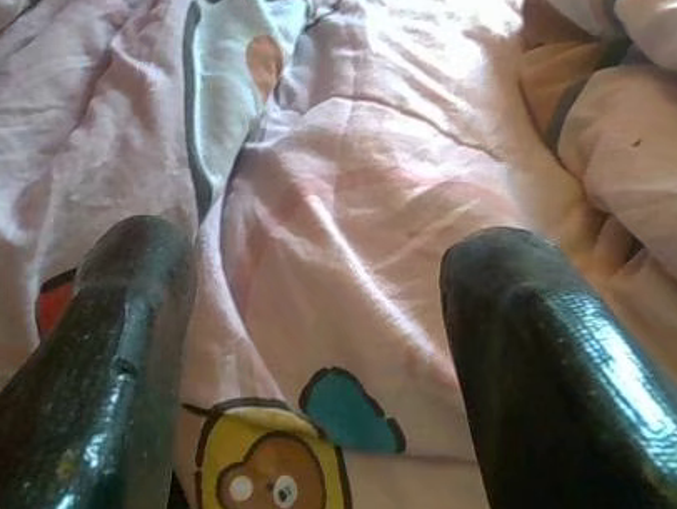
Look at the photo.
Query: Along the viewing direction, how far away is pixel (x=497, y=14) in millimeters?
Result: 415 millimeters
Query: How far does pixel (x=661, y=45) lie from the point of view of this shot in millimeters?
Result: 299 millimeters
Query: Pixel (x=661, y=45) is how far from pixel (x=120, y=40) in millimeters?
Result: 235 millimeters
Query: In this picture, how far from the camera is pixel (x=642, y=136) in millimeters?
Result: 288 millimeters
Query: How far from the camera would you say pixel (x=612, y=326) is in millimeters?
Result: 71 millimeters
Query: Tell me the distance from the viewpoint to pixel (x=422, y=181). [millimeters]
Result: 312 millimeters
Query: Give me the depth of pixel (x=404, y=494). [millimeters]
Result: 296 millimeters
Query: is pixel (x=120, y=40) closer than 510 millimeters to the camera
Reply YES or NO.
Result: YES
